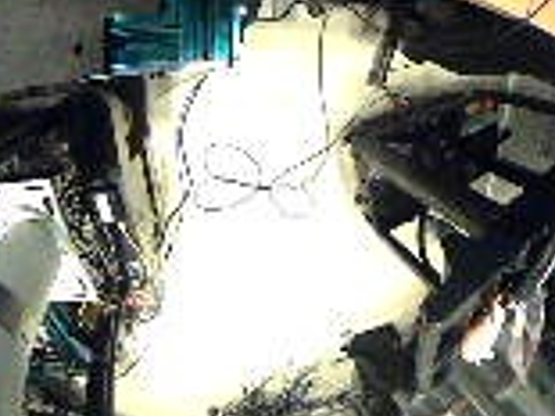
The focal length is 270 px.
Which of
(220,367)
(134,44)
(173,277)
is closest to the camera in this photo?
(134,44)

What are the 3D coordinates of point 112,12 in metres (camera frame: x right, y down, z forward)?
(-0.138, -0.140, 0.161)

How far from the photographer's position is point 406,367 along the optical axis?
5.569 ft

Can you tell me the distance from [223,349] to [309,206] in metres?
1.058

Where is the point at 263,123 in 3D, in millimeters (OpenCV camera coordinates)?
(-62, -320, 1013)

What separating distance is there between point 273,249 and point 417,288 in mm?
1252

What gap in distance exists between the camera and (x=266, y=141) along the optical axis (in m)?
1.050

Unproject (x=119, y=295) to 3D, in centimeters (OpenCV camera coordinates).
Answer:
(-42.7, 24.6, 68.8)

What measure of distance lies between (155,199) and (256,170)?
41.7cm

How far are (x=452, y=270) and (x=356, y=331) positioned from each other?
169.8 cm

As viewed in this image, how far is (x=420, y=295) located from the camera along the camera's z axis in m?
1.931

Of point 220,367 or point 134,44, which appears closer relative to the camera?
point 134,44

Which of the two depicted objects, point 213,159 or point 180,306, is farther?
point 180,306

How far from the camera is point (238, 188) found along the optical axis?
111.8 cm

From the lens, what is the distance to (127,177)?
2.385ft

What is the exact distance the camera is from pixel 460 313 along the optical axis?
1.221 feet

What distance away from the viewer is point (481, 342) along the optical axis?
0.403 metres

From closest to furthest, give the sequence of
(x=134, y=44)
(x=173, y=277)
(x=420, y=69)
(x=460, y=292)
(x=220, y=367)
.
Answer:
(x=134, y=44) < (x=460, y=292) < (x=420, y=69) < (x=173, y=277) < (x=220, y=367)

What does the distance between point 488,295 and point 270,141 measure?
35.04 inches

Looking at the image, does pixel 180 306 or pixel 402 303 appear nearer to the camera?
pixel 180 306

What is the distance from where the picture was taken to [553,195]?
0.411 metres

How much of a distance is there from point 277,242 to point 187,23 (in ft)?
3.801

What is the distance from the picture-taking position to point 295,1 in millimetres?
777
